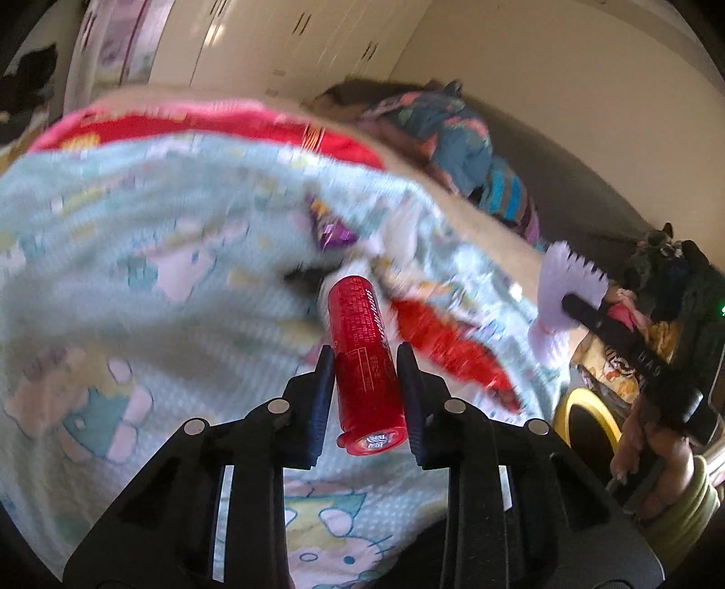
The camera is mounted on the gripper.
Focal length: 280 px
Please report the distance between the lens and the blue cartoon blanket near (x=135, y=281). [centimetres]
17.6
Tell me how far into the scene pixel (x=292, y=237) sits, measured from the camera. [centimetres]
30.4
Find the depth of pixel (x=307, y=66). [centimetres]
200.6
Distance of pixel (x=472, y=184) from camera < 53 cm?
No.
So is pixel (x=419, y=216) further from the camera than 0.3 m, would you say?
Yes.
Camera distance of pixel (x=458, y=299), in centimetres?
38.2
